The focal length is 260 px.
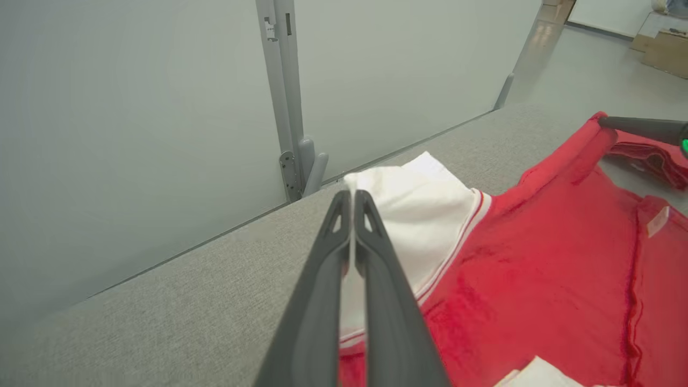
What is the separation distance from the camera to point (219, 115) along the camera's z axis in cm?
46.2

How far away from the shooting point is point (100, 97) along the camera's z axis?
1.159ft

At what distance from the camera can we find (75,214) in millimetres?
415

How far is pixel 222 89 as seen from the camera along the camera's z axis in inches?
17.35

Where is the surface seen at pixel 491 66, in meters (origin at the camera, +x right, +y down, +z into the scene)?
(0.472, -0.381, 0.834)

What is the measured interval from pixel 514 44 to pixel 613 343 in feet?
3.04

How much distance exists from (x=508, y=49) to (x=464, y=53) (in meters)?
0.23

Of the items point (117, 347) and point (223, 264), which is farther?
point (223, 264)

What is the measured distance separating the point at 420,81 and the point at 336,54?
279mm

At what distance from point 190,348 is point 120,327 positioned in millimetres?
70

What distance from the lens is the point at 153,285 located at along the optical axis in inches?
9.41

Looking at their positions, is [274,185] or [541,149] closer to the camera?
[541,149]

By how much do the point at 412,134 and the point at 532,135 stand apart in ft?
1.23

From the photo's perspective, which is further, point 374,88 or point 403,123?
point 403,123

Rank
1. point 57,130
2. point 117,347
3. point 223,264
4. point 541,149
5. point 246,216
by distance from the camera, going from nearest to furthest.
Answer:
point 117,347 → point 223,264 → point 57,130 → point 541,149 → point 246,216

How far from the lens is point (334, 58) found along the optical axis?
53.5cm

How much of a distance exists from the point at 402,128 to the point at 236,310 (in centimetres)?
67.6

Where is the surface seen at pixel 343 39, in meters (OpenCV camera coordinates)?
(-0.004, -0.291, 0.523)

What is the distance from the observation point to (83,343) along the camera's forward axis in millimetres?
194

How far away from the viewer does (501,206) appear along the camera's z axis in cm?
30.6

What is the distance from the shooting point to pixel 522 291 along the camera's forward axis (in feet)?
0.77

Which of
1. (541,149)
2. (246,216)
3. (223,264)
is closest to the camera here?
(223,264)

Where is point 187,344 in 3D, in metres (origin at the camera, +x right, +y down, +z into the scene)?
(-0.122, 0.124, 0.196)
